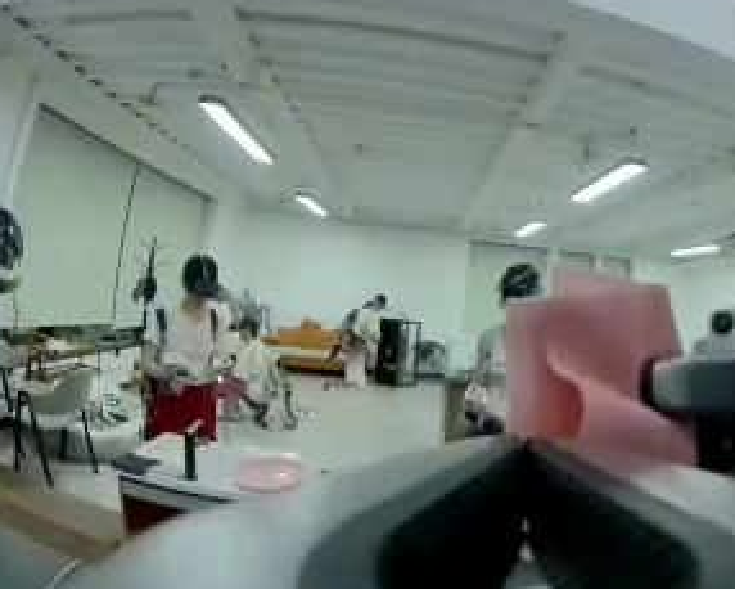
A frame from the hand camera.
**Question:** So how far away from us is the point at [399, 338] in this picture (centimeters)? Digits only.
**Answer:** 629.6

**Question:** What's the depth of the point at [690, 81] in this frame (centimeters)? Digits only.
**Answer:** 158.6

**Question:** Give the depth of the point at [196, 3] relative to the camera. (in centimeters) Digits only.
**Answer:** 183.1

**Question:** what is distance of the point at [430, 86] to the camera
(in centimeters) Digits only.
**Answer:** 256.8

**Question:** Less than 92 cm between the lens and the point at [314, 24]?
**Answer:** No.

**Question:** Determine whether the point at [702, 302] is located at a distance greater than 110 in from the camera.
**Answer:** Yes.

